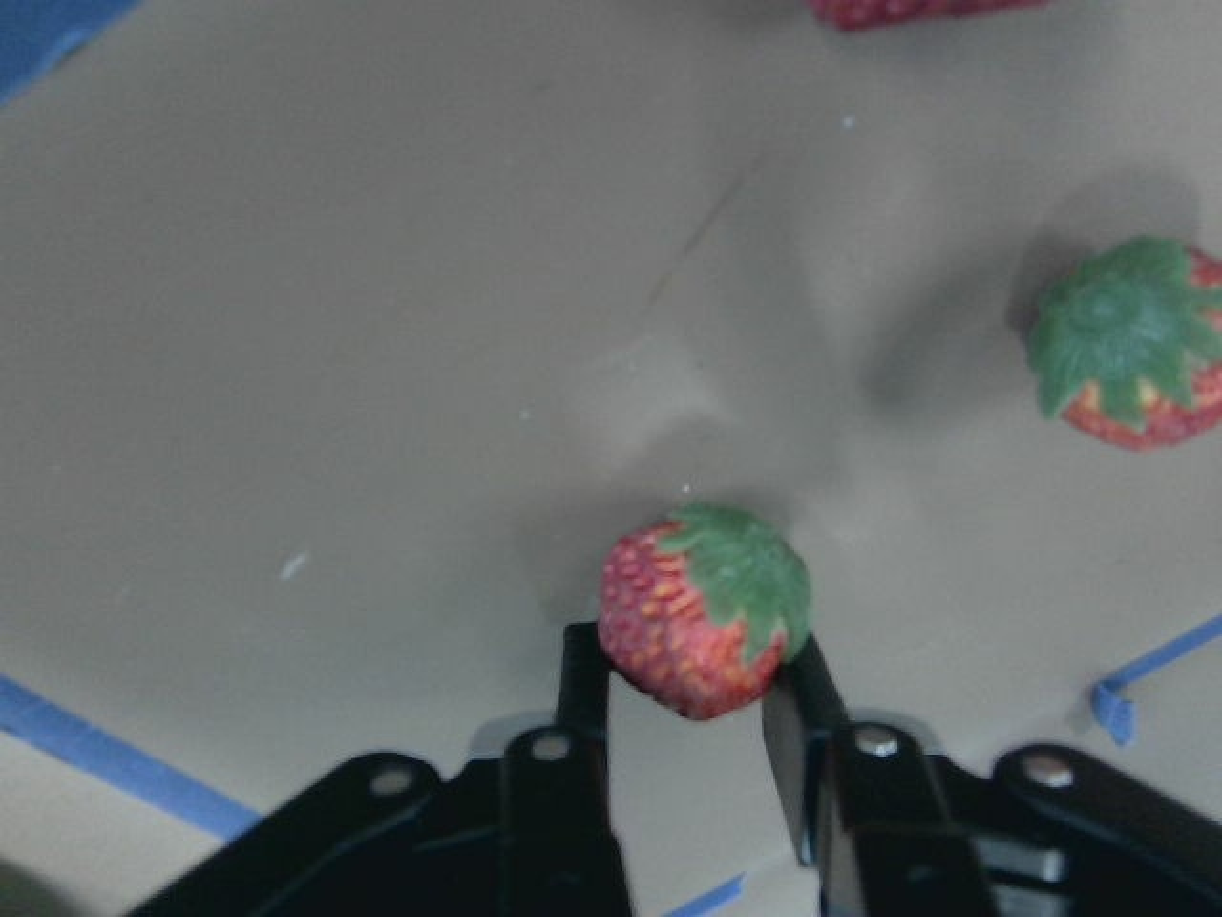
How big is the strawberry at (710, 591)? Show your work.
Actual size ≈ 3.2 cm
Edge pixels: (636, 684), (766, 524)
Size in pixels = √((766 − 636)² + (684 − 524)²) = 206 px
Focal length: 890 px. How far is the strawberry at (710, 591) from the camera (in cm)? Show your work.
Distance = focal length × actual size / size in pixels = 890 × 3.2 / 206 = 13.8 cm
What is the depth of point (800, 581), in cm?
13.9
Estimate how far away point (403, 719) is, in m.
0.162
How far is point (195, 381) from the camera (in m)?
0.113
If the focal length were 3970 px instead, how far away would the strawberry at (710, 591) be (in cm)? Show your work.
Distance = focal length × actual size / size in pixels = 3970 × 3.2 / 206 = 61.7 cm
